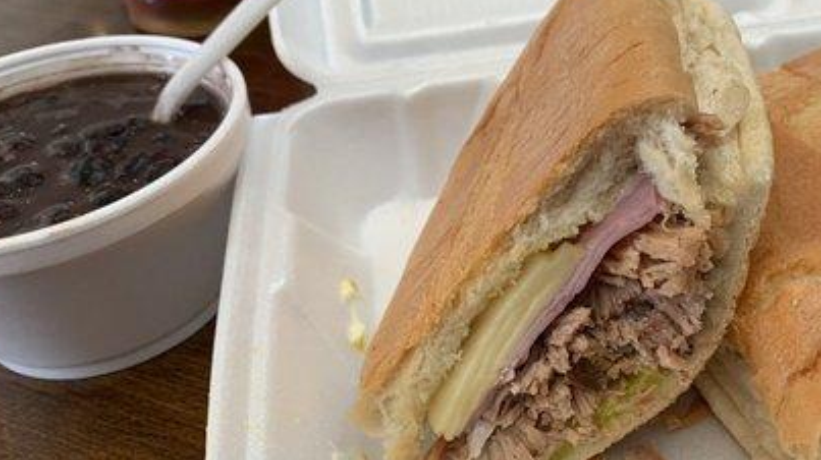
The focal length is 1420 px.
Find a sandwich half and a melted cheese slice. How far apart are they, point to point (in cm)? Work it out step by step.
Sandwich half: pixel (573, 247), depth ≈ 30.4 cm
Melted cheese slice: pixel (498, 338), depth ≈ 31.0 cm
Difference across the image ≈ 2.5 cm
Depth difference = 31.0 - 30.4 = 0.6 cm
Straight-line distance = √(difference across the image² + depth difference²) = √(2.5² + 0.6²) = 2.6 cm
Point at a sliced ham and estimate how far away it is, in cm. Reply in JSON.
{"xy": [595, 253], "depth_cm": 30.6}
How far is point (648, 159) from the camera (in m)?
0.290
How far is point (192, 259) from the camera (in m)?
0.354
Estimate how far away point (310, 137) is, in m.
0.390
